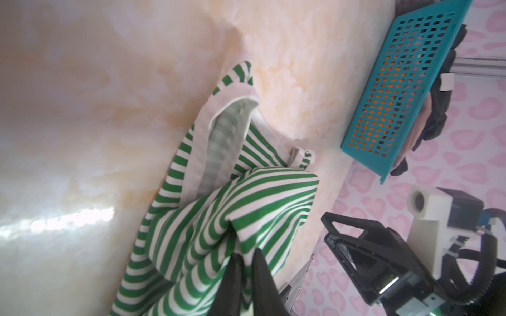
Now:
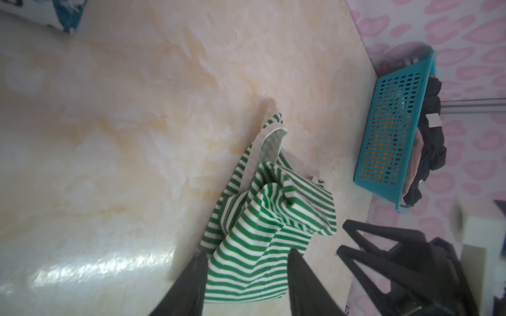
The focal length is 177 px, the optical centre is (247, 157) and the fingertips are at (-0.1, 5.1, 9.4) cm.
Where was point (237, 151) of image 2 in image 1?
[182, 123]
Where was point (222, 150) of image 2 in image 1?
[148, 124]
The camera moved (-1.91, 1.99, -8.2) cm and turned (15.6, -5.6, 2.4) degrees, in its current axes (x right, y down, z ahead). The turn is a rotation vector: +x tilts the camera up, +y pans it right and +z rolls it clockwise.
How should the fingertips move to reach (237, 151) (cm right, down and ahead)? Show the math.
Same point in image 1: (182, 123)
Lens distortion: small
Without the rotation = (182, 123) rotated by (-15.6, 5.6, -2.4) degrees = (201, 174)
Disparity in x = 201 - 237 = -36 px
Pixels from centre = 201 - 247 = -46 px
Depth = (focal length × move right - pixels from centre × move ahead) / disparity = (177 × (-1.91) - (-46) × (-8.2)) / (-36) = (-338.07 - 377.2) / (-36) = -715.27 / (-36) = 19.9 cm
Right of the camera = (x - centre x) × depth / focal length = (237 - 247) × 19.9 / 177 = -1.1 cm
Down from the camera = (y - centre y) × depth / focal length = (151 - 157) × 19.9 / 177 = -0.7 cm
Offset = (right, down, depth) - fingertips = (-1.1, -0.7, 19.9) - (-0.1, 5.1, 9.4) = (-1.0, -5.8, 10.5) cm
Between the fingers? no
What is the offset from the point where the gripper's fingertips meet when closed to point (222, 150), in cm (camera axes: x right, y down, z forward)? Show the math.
Same point in image 1: (148, 124)
Lens distortion: small
Without the rotation = (148, 124) rotated by (-15.6, 5.6, -2.4) degrees = (170, 177)
Disparity in x = 170 - 222 = -52 px
Pixels from centre = 170 - 247 = -77 px
Depth = (focal length × move right - pixels from centre × move ahead) / disparity = (177 × (-1.91) - (-77) × (-8.2)) / (-52) = (-338.07 - 631.4) / (-52) = -969.47 / (-52) = 18.6 cm
Right of the camera = (x - centre x) × depth / focal length = (222 - 247) × 18.6 / 177 = -2.6 cm
Down from the camera = (y - centre y) × depth / focal length = (150 - 157) × 18.6 / 177 = -0.7 cm
Offset = (right, down, depth) - fingertips = (-2.6, -0.7, 18.6) - (-0.1, 5.1, 9.4) = (-2.5, -5.8, 9.2) cm
Between the fingers? no
